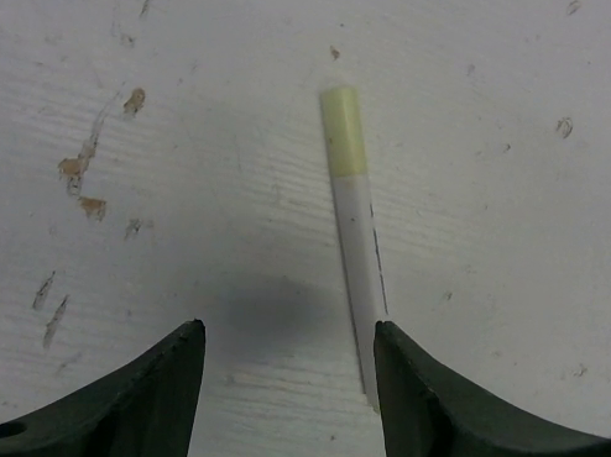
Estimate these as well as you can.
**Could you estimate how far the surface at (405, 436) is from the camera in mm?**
100 mm.

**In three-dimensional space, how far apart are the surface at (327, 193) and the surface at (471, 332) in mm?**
83 mm.

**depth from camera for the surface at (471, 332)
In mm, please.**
192 mm.

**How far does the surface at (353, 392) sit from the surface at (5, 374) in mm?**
124 mm.

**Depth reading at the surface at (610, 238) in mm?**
199 mm.

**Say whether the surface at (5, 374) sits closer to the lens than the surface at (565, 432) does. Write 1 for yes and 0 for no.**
0

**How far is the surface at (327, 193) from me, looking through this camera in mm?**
177 mm.

